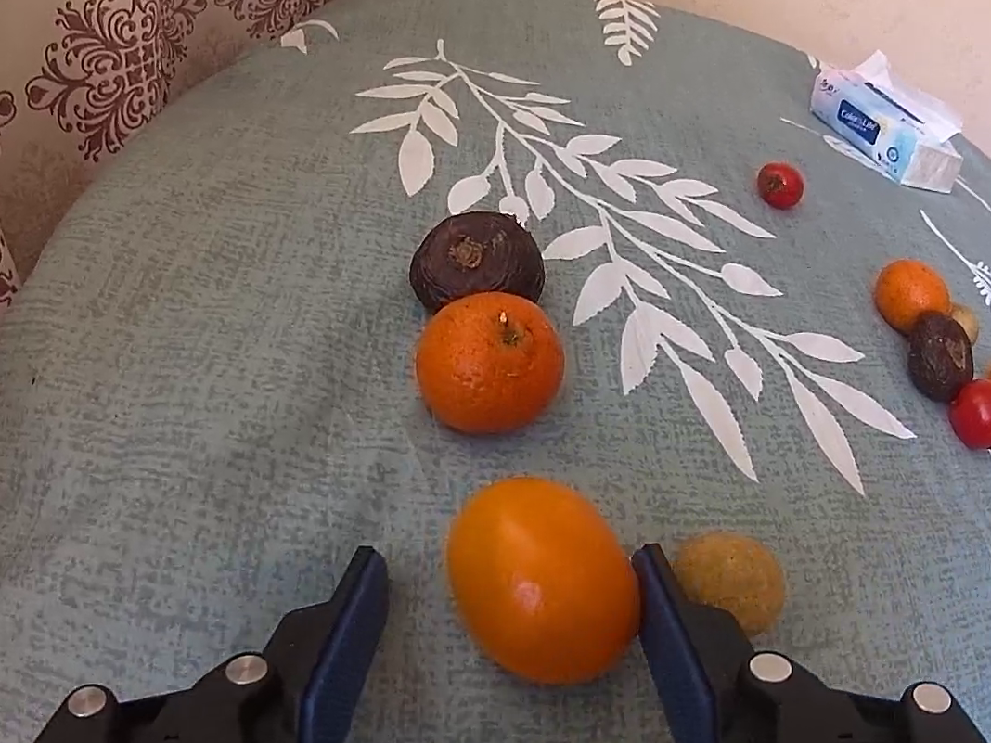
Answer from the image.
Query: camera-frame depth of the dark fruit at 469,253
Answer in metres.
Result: Maybe 0.172 metres.
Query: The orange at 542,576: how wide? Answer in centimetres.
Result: It's about 3.4 centimetres across.
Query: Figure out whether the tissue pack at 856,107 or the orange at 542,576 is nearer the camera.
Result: The orange is closer to the camera.
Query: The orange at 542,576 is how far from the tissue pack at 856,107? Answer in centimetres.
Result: I get 47.6 centimetres.
